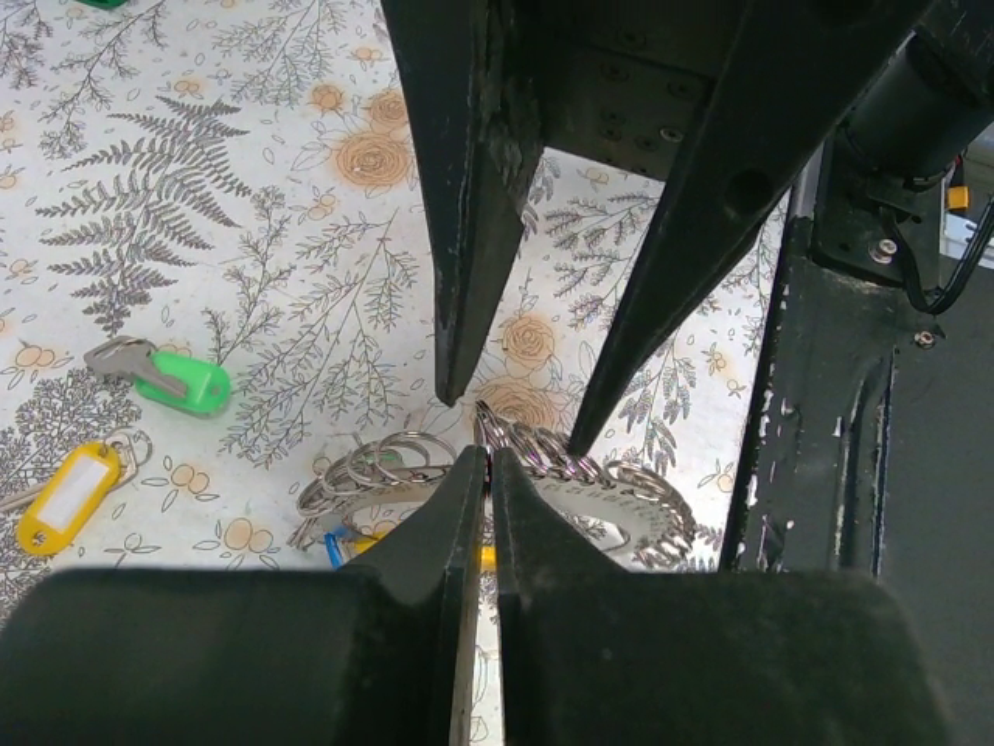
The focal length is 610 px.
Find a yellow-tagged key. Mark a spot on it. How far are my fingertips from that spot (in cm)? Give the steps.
Where the fingertips would meet: at (485, 456), depth ≈ 14.9 cm
Yellow-tagged key: at (87, 474), depth ≈ 24.7 cm
Ahead = object depth − fingertip depth = 24.7 − 14.9 = 9.8 cm
Right of the fingertips ≈ -16.7 cm
Down from the fingertips ≈ 2.0 cm
Straight-line distance = √(ahead² + right² + down²) = √(9.8² + (-16.7)² + 2.0²) = 19.5 cm
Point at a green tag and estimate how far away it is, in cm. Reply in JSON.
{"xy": [208, 381], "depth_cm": 26.3}
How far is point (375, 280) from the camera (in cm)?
30.6
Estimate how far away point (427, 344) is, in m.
0.294
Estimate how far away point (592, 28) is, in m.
0.116
